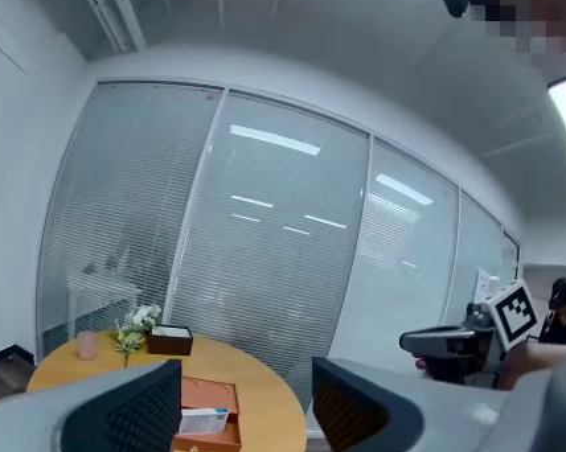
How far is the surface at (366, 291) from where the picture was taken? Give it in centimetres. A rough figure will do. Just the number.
149
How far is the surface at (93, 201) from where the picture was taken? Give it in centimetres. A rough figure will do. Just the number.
111
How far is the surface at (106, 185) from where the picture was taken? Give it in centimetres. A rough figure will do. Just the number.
115
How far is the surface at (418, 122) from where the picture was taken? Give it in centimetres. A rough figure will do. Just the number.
200
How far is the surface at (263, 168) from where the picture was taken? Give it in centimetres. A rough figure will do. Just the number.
143
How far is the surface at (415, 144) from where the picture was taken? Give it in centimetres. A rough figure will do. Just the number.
191
